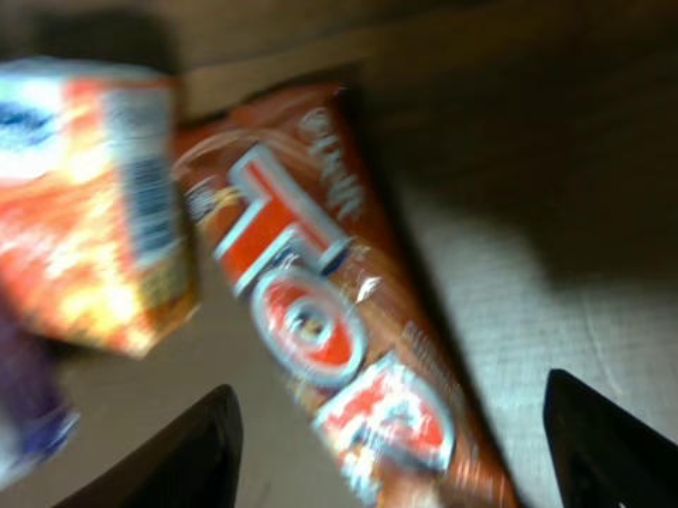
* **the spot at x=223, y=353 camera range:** 15.5 cm
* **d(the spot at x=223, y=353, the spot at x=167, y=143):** 6.9 cm
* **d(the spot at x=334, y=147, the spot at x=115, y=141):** 5.4 cm
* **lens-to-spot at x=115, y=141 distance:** 11.7 cm
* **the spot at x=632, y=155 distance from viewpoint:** 9.6 cm
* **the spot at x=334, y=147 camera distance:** 10.9 cm
